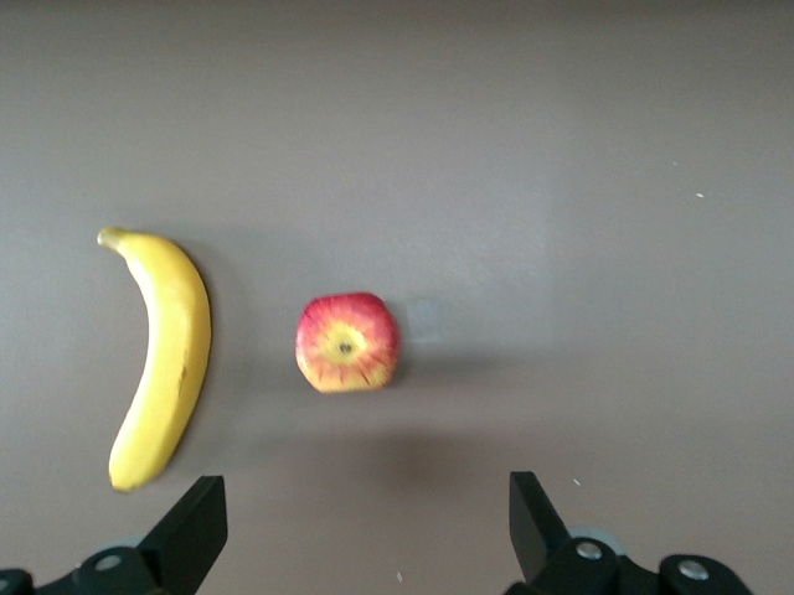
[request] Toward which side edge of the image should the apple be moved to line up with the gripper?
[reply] right
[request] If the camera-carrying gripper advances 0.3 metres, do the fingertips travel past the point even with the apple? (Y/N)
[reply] Y
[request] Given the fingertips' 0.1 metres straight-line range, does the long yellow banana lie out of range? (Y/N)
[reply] Y
